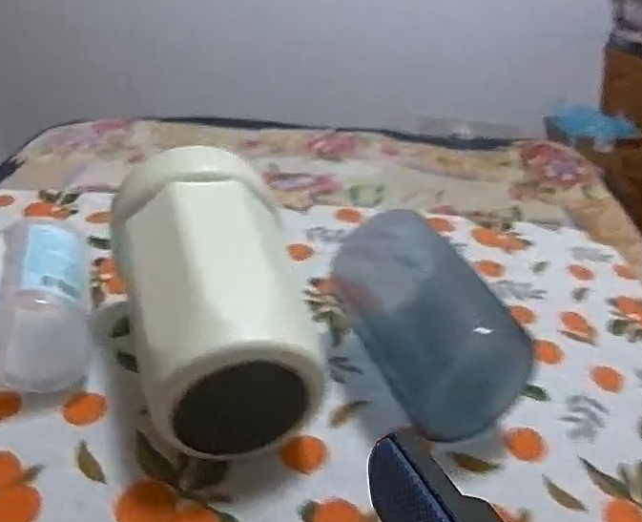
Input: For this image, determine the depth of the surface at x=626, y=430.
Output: 261 millimetres.
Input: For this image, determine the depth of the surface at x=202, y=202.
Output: 254 millimetres.
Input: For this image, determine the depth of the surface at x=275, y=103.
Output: 2157 millimetres.
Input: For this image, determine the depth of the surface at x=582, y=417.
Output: 269 millimetres.
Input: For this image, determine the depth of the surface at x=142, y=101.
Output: 2141 millimetres.
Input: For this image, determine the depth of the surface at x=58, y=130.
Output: 1370 millimetres.
